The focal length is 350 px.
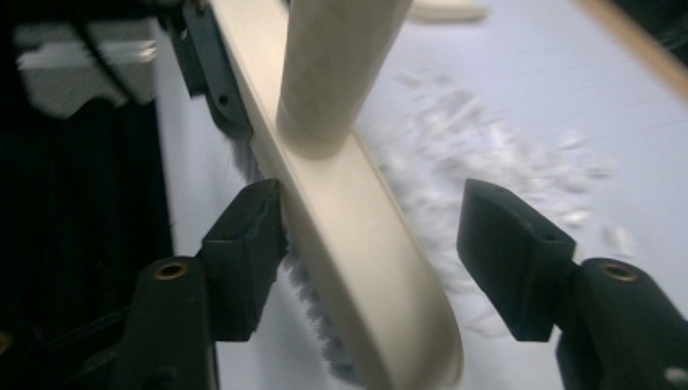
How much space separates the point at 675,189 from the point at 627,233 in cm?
8.3

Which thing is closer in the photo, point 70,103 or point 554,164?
point 554,164

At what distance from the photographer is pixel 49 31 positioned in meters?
1.200

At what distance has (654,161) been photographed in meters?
0.309

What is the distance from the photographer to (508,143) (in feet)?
0.954

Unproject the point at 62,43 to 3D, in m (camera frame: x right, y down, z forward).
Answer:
(-0.951, -0.513, 1.185)

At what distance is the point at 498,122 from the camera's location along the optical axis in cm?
30.3

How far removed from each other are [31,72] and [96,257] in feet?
4.126

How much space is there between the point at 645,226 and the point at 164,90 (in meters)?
0.379

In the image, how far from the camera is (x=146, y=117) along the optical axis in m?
0.317

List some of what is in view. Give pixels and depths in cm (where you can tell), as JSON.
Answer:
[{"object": "white scraps", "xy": [495, 153], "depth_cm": 28.2}, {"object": "handle", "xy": [341, 65]}]

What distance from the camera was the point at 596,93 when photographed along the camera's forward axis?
0.350 metres

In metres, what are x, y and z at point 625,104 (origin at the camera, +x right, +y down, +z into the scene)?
(0.281, -0.089, 0.348)

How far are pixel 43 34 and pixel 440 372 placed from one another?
5.320ft

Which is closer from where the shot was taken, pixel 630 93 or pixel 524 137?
pixel 524 137

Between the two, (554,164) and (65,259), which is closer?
(65,259)

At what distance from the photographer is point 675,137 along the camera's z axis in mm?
332

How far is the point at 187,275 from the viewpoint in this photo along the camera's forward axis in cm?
6.7
